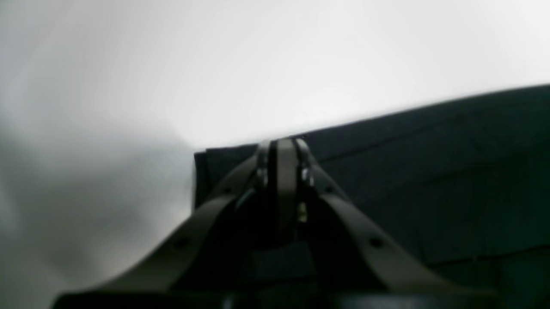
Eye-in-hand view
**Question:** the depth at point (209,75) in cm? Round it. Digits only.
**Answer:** 21

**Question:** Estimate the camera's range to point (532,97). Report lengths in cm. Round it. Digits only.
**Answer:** 21

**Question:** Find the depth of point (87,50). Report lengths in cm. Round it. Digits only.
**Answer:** 21

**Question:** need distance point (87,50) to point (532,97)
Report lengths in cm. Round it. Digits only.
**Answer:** 41

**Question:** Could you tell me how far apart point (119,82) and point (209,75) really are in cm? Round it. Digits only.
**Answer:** 8

